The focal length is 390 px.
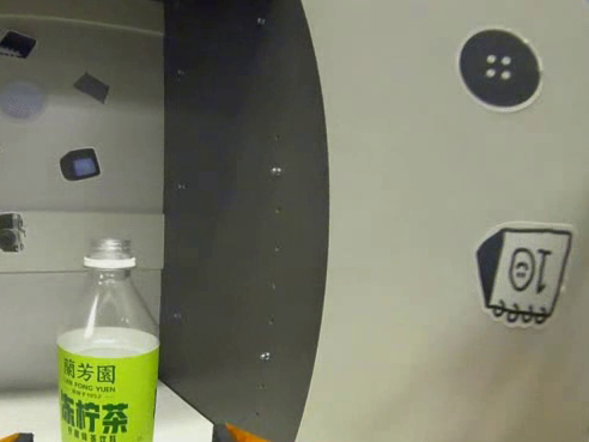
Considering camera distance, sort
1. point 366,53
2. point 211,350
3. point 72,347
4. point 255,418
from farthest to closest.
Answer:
point 211,350
point 255,418
point 366,53
point 72,347

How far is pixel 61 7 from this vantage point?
1.197 feet

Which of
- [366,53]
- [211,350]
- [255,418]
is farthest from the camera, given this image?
[211,350]

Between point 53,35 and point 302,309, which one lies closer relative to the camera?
point 302,309

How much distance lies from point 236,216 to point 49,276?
0.215 metres

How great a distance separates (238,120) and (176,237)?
0.548 ft

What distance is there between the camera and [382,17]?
0.713 ft

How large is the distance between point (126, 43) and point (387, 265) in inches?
17.54

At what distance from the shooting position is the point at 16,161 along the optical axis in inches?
12.77

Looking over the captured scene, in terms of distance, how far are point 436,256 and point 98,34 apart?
47.7cm

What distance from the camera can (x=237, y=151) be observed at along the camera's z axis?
340 millimetres

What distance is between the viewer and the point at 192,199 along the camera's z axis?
0.393m

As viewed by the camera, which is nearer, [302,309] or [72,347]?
[72,347]

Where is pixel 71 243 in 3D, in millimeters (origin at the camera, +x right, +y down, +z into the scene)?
(-235, 25, 355)

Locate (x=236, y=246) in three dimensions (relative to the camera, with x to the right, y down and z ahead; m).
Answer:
(-0.051, 0.025, 0.334)

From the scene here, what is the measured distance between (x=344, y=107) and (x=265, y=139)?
8.9 cm

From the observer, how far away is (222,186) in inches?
13.97

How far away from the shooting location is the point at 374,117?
0.755ft

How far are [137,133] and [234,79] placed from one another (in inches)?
6.40

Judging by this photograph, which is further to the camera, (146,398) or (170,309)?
(170,309)

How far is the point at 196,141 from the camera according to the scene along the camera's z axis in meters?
0.391

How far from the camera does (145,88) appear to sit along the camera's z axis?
17.46 inches

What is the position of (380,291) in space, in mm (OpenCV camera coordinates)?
(53, 44, 221)
